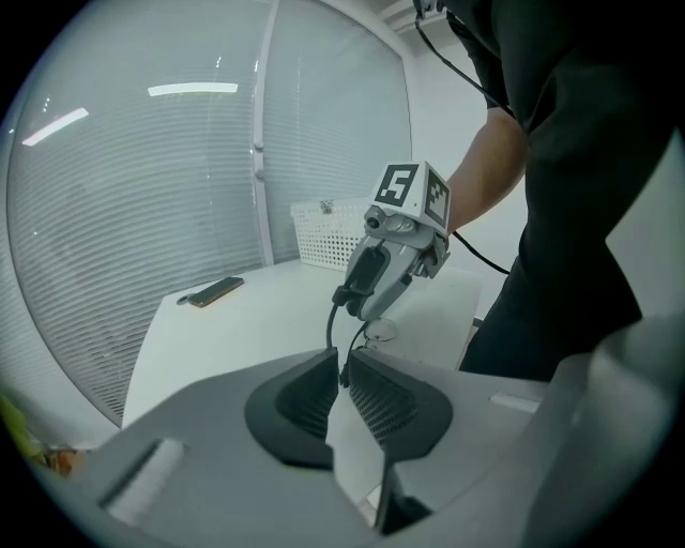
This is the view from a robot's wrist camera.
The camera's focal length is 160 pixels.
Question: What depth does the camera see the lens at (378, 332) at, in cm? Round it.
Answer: About 24 cm.

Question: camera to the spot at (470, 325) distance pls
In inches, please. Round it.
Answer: About 9 in.

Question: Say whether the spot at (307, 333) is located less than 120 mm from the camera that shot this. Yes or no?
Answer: No.

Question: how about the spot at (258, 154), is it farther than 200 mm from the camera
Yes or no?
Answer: Yes.

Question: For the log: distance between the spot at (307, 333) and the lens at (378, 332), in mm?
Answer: About 113 mm.

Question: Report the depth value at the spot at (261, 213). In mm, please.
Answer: About 525 mm.

